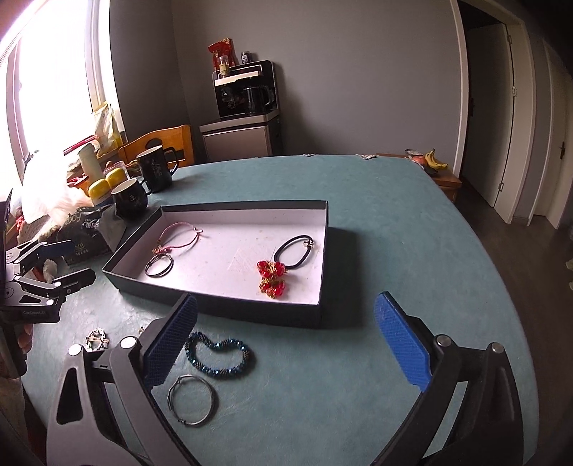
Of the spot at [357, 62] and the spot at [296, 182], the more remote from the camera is the spot at [357, 62].
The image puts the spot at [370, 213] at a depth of 33.5 centimetres.
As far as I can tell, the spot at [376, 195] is 37.9 centimetres from the camera.
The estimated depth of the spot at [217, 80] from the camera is 106.9 centimetres.
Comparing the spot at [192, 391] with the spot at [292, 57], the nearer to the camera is the spot at [192, 391].
